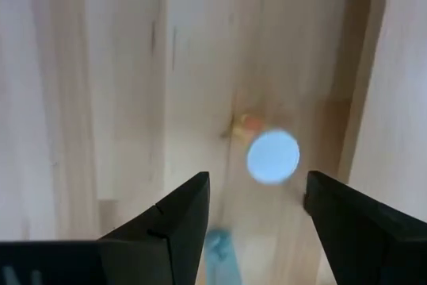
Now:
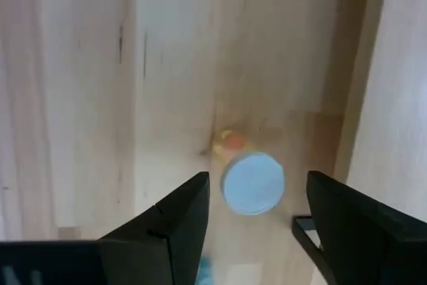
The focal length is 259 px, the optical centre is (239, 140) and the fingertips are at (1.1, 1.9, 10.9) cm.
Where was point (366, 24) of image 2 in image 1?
[371, 20]
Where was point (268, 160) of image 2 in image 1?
[285, 138]
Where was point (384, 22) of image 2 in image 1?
[386, 22]
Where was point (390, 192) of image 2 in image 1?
[391, 172]
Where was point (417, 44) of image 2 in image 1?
[418, 38]
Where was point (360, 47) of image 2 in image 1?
[366, 39]
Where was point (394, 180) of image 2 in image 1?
[396, 160]
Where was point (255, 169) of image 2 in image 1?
[272, 147]
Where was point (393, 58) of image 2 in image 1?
[395, 50]
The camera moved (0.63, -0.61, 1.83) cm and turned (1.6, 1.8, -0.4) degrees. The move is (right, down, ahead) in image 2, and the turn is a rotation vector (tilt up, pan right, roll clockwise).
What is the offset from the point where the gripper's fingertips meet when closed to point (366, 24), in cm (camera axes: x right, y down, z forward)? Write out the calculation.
Same point in image 1: (371, 20)
Lens distortion: small
With the camera's turn undone = (371, 20) rotated by (-1.6, -1.8, 0.4) degrees = (360, 31)
Shift in y = 31 − 24 = 7 px, too small to triangulate
Depth by eye ≈ 12.4 cm
Right of the camera = (x − centre x) × depth ÷ focal length = (366 − 239) × 12.4 ÷ 259 = 6.1 cm
Down from the camera = (y − centre y) × depth ÷ focal length = (24 − 140) × 12.4 ÷ 259 = -5.6 cm
Offset = (right, down, depth) − fingertips = (6.1, -5.6, 12.4) − (1.1, 1.9, 10.9) = (5.0, -7.5, 1.5) cm
Is that point where the fingertips would close? no
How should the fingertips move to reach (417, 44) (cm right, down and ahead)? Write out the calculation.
Same point in image 1: (418, 38)
Lens distortion: small, but the point shifts too little to triangulate reliably
Depth by eye ≈ 12.0 cm
Right of the camera = (x − centre x) × depth ÷ focal length = (417 − 239) × 12.0 ÷ 259 = 8.2 cm
Down from the camera = (y − centre y) × depth ÷ focal length = (44 − 140) × 12.0 ÷ 259 = -4.4 cm
Offset = (right, down, depth) − fingertips = (8.2, -4.4, 12.0) − (1.1, 1.9, 10.9) = (7.1, -6.3, 1.1) cm
Is that point where the fingertips would close? no
